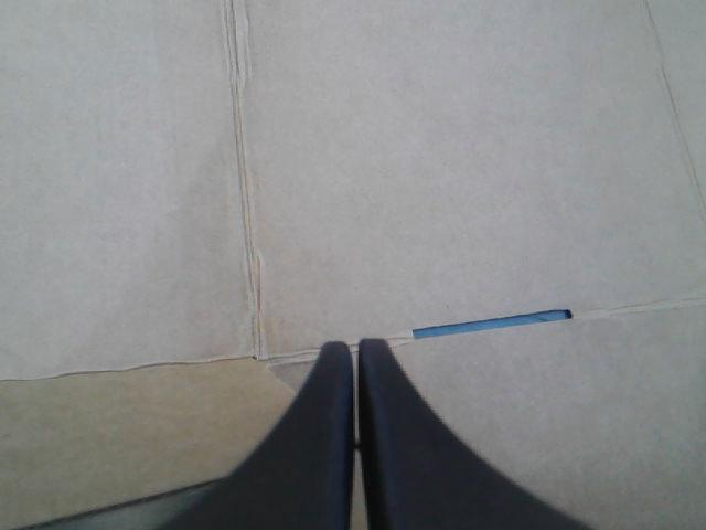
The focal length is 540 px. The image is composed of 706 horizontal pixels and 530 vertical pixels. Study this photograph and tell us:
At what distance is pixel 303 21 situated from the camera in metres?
0.28

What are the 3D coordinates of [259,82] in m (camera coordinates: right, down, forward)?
(-0.043, -0.076, 0.267)

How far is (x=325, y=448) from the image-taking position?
0.08 metres

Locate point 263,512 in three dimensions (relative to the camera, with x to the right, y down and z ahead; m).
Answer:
(-0.009, 0.031, 0.061)

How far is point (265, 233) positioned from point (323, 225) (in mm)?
27

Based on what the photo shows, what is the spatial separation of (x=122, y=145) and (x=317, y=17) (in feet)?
0.38

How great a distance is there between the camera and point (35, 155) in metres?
0.24

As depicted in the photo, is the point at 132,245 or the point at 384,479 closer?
the point at 384,479

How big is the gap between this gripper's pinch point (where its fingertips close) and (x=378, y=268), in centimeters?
13.5

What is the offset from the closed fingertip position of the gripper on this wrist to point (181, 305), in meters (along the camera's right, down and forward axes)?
(-0.073, -0.003, 0.113)

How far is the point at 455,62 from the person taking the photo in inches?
10.97

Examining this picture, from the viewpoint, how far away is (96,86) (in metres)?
0.25

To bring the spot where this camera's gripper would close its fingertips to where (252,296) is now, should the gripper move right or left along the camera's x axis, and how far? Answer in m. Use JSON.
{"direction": "left", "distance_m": 0.044}

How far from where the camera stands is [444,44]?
28.0 cm

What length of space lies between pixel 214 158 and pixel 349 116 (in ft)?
0.22

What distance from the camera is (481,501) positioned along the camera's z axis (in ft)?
0.20

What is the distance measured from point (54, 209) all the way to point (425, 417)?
21.2 cm

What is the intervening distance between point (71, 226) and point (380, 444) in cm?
20.5

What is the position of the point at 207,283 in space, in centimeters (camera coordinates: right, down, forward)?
(-6.1, 2.0, 23.6)

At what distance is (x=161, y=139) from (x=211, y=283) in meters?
0.07

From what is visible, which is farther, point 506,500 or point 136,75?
point 136,75

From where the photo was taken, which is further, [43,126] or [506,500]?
[43,126]

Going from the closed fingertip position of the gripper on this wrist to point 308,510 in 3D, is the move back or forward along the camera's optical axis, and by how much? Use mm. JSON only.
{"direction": "back", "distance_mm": 59}

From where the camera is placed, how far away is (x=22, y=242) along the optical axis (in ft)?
0.77

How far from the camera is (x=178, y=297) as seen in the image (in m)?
0.23
